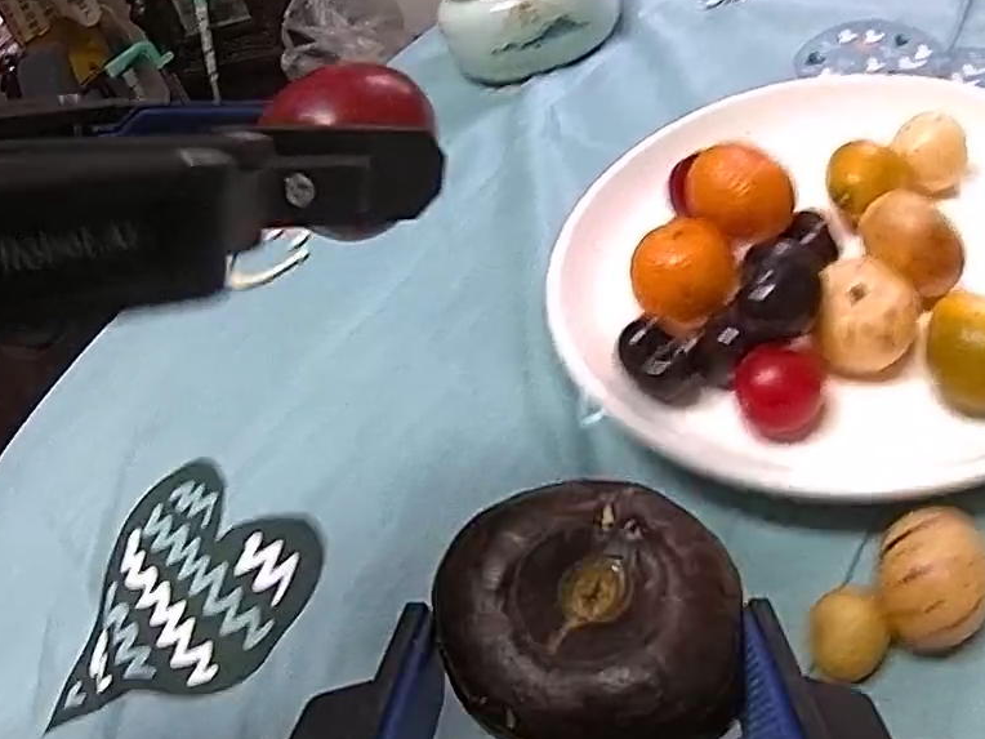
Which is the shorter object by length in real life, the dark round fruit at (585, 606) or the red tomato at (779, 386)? red tomato
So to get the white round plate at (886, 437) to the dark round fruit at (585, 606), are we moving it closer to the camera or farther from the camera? closer
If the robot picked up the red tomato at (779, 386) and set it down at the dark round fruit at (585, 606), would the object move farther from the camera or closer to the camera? closer
